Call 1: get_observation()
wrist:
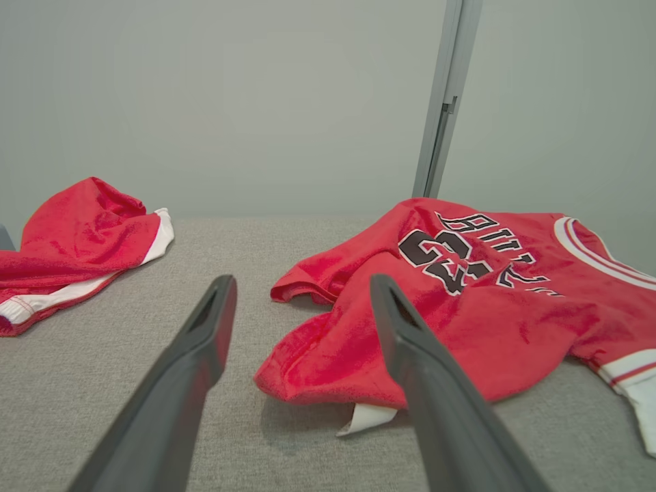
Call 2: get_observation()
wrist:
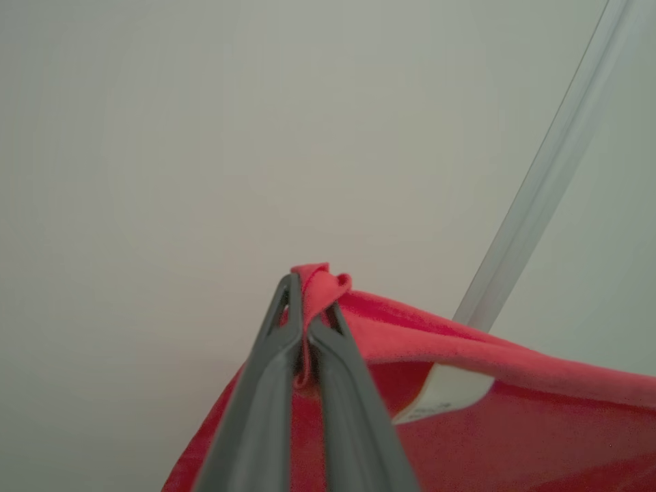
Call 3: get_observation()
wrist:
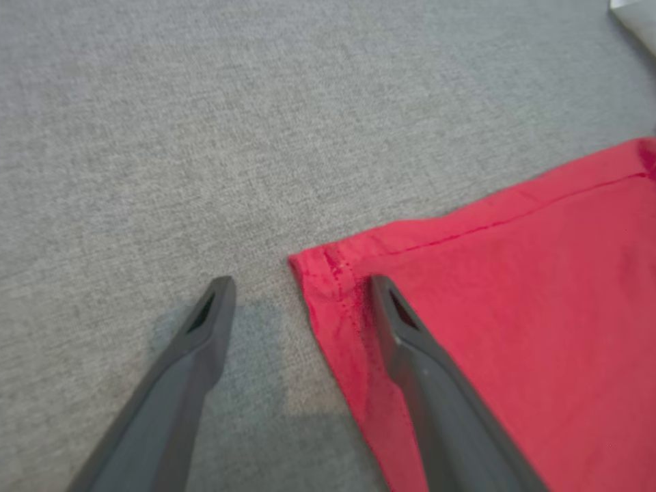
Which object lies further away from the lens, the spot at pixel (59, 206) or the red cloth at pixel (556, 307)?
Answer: The red cloth at pixel (556, 307).
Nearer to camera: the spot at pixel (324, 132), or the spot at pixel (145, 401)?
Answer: The spot at pixel (145, 401).
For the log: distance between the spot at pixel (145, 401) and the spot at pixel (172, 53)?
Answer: Around 4.5 in.
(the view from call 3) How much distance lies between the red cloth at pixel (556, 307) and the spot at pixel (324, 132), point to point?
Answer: Around 4.0 in.
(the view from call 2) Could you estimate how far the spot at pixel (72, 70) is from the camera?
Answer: Around 7.8 in.
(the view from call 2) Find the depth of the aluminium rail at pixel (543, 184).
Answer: Around 14.4 in.
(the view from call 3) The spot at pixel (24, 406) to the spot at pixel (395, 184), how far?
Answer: Around 4.9 in.
